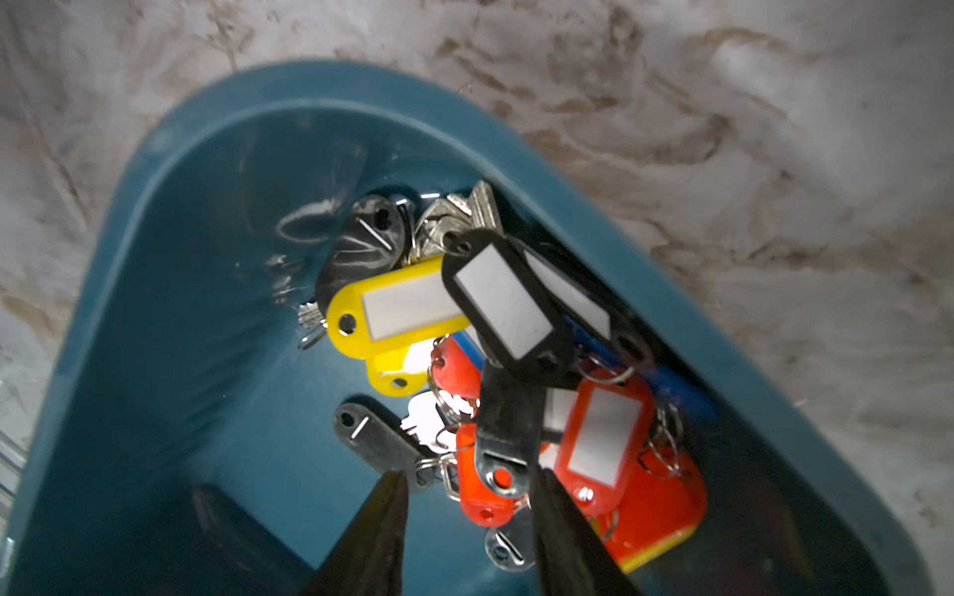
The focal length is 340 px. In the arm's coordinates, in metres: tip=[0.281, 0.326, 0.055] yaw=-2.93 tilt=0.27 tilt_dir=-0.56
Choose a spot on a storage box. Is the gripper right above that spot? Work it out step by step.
Storage box: at (206, 129)
Where the gripper would land: (482, 441)
Gap right in the image ≈ -0.034 m
Gap up in the image ≈ 0.083 m
Image right, in the arm's axes = (cos(yaw), sin(yaw)) = (cos(-2.93), sin(-2.93)) = (-0.978, -0.210)
Image up, in the arm's axes = (-sin(yaw), cos(yaw)) = (0.210, -0.978)
Move = gap right * image right + gap up * image up = -0.034 * (-0.978, -0.210) + 0.083 * (0.210, -0.978) = (0.051, -0.074) m
New position = tip + move = (0.281, 0.326) + (0.051, -0.074) = (0.332, 0.252) m
Length of the move = sqrt(0.051^2 + (-0.074)^2) = 0.090 m
Lined up (within 0.02 m)? 0.090 >= 0.02, so no
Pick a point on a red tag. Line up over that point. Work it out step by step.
Red tag: at (479, 491)
Where the gripper would land: (482, 441)
Gap right in the image ≈ -0.002 m
Gap up in the image ≈ -0.027 m
Image right, in the arm's axes = (cos(yaw), sin(yaw)) = (cos(-2.93), sin(-2.93)) = (-0.978, -0.210)
Image up, in the arm's axes = (-sin(yaw), cos(yaw)) = (0.210, -0.978)
Move = gap right * image right + gap up * image up = -0.002 * (-0.978, -0.210) + (-0.027) * (0.210, -0.978) = (-0.004, 0.027) m
New position = tip + move = (0.281, 0.326) + (-0.004, 0.027) = (0.277, 0.353) m
Length of the move = sqrt((-0.004)^2 + 0.027^2) = 0.027 m
Lined up already (within 0.02 m)? 0.027 >= 0.02, so no
